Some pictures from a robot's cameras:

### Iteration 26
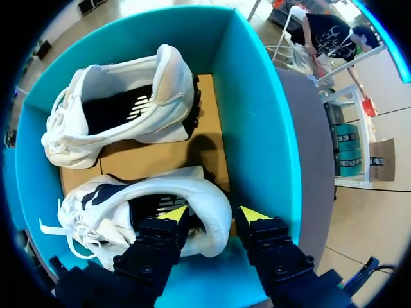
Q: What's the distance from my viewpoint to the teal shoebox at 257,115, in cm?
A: approx. 10.2 cm
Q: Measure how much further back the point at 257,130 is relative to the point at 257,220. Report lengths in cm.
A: approx. 2.4 cm
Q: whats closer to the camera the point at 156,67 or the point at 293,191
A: the point at 293,191

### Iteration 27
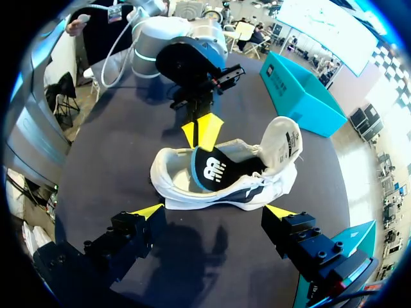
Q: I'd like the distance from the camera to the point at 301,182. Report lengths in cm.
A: approx. 31.1 cm
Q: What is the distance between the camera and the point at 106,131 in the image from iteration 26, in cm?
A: approx. 8.9 cm
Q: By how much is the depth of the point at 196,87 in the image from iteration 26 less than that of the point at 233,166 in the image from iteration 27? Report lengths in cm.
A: 7.2 cm
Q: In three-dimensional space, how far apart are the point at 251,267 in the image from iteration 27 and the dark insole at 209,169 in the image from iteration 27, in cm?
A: approx. 22.4 cm
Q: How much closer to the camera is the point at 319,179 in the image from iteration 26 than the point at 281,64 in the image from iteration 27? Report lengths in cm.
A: 12.5 cm
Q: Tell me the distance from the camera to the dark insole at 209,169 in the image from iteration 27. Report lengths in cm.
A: approx. 15.9 cm
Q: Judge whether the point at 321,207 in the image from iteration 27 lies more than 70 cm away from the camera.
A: no
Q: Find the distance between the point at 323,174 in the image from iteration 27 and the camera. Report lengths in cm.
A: approx. 34.7 cm
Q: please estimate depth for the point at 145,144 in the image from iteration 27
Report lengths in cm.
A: approx. 27.6 cm
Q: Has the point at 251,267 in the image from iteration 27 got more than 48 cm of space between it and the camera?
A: no
